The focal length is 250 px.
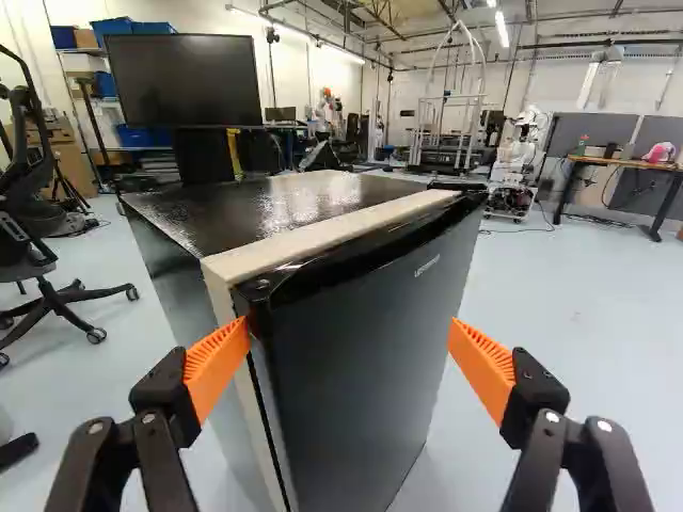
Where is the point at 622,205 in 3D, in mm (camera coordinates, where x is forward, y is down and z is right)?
(2942, -731, 3213)

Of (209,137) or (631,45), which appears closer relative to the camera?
(209,137)

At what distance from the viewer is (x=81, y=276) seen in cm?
166.1

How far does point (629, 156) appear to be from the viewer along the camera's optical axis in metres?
2.680

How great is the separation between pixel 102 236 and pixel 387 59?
29.330ft

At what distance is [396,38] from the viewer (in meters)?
7.239

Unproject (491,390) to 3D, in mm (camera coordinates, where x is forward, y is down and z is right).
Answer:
(129, 63, 71)

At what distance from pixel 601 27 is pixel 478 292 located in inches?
329.79

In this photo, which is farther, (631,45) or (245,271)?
(631,45)

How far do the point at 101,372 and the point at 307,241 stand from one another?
4.184ft

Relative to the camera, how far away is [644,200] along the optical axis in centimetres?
280.7

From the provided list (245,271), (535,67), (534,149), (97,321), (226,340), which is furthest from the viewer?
(535,67)

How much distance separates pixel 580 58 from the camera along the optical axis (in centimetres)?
600.1

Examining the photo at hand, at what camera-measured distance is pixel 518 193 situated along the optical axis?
291.0 centimetres

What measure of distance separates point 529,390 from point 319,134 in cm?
568.8

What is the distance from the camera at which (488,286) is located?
1.740m

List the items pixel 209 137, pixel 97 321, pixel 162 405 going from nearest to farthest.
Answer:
pixel 162 405
pixel 97 321
pixel 209 137

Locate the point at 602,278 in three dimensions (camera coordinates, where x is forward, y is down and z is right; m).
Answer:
(1.855, 0.090, 1.856)

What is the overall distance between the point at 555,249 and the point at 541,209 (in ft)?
4.557

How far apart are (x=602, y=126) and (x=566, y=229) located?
122.6 cm

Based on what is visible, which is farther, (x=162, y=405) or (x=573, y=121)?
(x=573, y=121)

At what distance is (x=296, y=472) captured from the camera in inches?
10.01

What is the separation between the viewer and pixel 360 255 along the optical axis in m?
0.238
